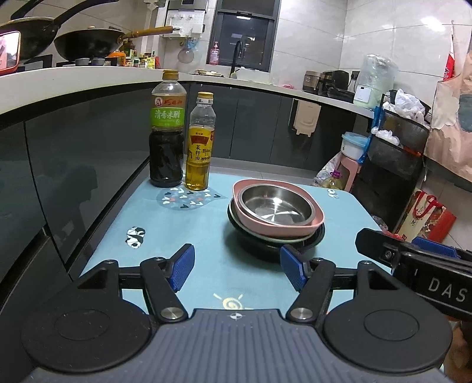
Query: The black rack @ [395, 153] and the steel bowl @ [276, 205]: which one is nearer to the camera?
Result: steel bowl
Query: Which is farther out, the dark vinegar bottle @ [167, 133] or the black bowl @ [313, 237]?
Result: dark vinegar bottle
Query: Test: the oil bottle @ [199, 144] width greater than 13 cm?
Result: No.
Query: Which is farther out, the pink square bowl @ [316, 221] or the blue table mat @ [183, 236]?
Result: blue table mat
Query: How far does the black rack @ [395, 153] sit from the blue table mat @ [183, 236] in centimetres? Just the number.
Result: 105.9
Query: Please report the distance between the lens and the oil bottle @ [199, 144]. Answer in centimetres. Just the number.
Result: 44.4
